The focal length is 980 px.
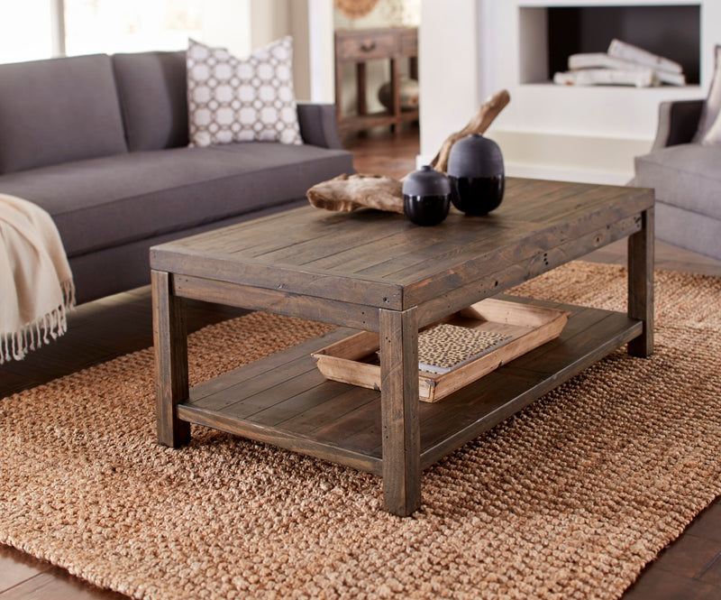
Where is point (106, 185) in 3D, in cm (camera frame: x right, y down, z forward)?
(-86, -39, 331)

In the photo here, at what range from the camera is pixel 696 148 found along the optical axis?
3.81m

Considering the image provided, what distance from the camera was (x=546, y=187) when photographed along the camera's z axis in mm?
2793

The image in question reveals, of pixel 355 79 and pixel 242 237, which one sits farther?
pixel 355 79

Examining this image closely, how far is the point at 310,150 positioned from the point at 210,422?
6.93 ft

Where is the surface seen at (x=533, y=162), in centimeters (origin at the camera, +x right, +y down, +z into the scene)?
(99, -78, 561)

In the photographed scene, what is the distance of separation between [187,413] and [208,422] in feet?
0.20

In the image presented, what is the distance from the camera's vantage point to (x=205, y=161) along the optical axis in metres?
3.72

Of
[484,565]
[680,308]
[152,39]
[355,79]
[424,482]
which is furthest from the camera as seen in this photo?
[355,79]

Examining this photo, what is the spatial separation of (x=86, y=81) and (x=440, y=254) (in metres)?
2.31

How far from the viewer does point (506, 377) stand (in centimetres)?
235

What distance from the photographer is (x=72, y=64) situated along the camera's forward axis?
3.85 metres

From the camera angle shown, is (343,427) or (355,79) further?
(355,79)

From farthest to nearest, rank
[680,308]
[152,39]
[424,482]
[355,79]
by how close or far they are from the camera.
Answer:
[355,79] > [152,39] > [680,308] > [424,482]

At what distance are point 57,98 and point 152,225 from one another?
31.2 inches

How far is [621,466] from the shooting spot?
2107 mm

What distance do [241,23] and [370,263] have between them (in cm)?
464

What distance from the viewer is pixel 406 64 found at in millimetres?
8617

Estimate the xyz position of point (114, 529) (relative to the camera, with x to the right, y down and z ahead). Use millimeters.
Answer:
(-477, 443, 1900)

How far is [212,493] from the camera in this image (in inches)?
80.3

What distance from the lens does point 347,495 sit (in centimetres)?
201

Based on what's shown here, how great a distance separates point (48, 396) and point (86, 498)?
2.22ft
